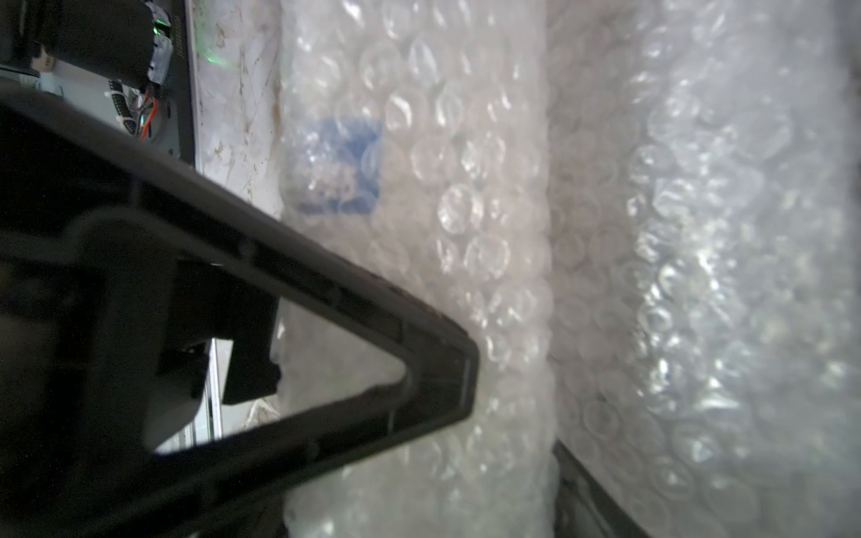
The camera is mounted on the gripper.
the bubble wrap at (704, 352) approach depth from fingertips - 5 mm
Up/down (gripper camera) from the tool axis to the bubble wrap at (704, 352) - up
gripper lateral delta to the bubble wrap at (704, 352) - right 80 mm
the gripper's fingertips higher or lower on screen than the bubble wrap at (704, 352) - lower
